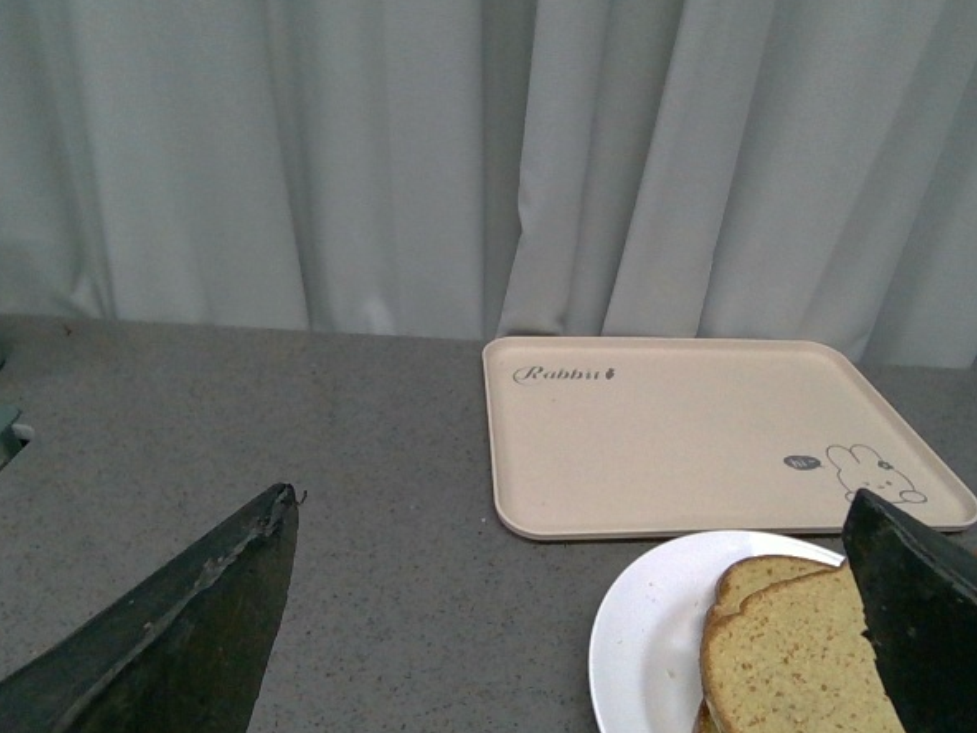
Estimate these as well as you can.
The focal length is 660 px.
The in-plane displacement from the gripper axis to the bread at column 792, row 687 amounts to 13 cm to the right and 21 cm down.
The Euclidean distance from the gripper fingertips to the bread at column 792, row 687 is 28 cm.
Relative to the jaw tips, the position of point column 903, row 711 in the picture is lower.
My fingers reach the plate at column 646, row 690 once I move 7 cm to the right, 25 cm down and 15 cm forward.
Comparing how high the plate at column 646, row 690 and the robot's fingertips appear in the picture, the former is lower.
